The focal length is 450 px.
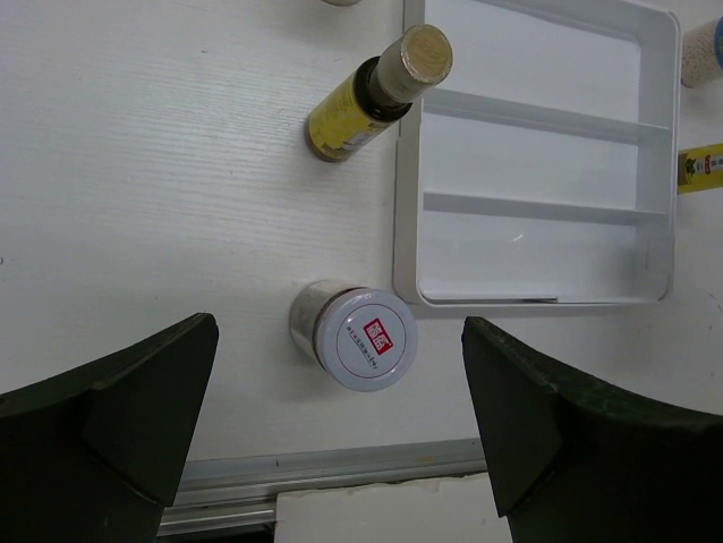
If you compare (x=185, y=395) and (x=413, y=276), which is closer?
(x=185, y=395)

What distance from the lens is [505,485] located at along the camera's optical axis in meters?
0.11

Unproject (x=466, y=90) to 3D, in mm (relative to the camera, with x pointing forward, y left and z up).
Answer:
(383, -90, 156)

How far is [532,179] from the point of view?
0.41 m

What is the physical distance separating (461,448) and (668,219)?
0.29m

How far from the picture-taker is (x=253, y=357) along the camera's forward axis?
330mm

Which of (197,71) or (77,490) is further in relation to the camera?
(197,71)

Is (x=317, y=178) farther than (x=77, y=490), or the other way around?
(x=317, y=178)

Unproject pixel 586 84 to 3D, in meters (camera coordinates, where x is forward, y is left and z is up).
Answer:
(0.428, -0.216, 0.179)

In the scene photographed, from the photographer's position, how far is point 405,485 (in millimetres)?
375

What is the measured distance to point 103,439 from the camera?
0.276 ft

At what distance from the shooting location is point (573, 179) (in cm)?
42.6

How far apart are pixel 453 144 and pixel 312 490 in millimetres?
307

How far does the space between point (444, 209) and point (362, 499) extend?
249mm

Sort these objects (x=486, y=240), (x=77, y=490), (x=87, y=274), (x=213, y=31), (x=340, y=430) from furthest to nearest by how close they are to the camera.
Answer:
1. (x=486, y=240)
2. (x=340, y=430)
3. (x=213, y=31)
4. (x=87, y=274)
5. (x=77, y=490)

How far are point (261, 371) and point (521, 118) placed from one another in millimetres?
314

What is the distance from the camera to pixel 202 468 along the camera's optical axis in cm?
32.2

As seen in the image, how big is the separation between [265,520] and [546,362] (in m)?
0.31

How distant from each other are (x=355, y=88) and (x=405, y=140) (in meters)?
0.11

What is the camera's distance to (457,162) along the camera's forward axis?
15.00 inches

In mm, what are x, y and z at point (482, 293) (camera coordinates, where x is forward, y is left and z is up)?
(395, -106, -19)

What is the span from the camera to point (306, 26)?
1.094 feet

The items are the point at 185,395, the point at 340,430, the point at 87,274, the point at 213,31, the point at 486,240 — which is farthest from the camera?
the point at 486,240
